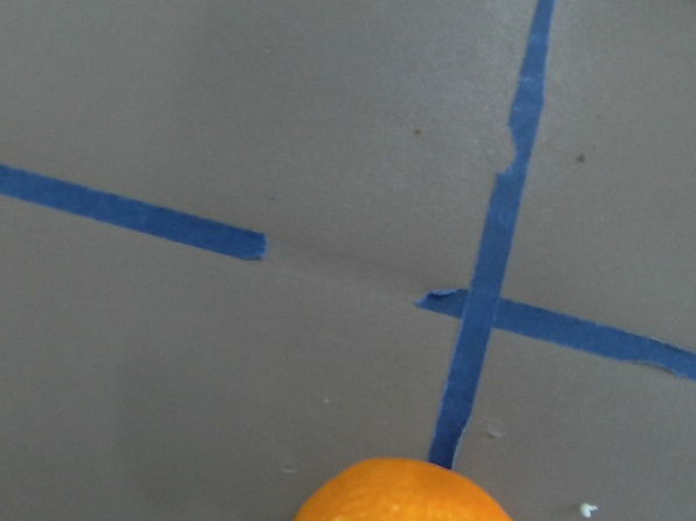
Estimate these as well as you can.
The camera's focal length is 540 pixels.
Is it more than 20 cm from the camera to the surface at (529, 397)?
No.
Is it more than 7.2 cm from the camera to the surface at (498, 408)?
Yes.
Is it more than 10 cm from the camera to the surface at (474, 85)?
Yes.
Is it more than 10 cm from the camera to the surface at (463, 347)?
Yes.
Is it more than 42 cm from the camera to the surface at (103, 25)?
No.
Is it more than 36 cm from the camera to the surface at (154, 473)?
No.
